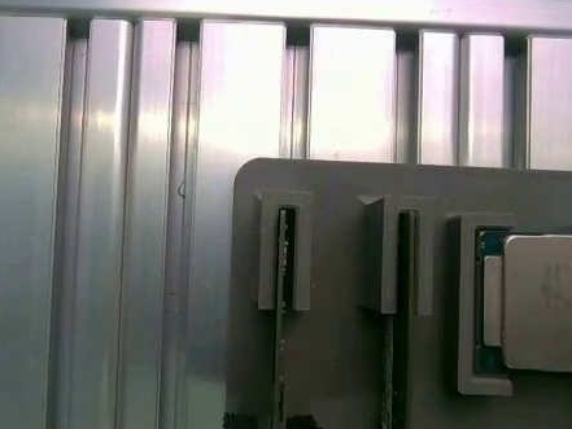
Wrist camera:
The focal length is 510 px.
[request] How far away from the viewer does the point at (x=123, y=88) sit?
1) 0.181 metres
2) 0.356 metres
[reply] 1
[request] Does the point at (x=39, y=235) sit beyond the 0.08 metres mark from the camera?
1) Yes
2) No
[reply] 1
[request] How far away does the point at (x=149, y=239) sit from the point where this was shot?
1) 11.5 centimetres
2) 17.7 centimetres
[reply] 2
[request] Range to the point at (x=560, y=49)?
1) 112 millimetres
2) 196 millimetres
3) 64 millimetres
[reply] 2
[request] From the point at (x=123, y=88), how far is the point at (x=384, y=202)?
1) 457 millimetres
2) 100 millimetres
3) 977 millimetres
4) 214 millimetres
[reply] 2
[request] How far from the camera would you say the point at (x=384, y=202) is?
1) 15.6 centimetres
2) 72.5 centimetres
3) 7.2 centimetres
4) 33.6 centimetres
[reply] 1
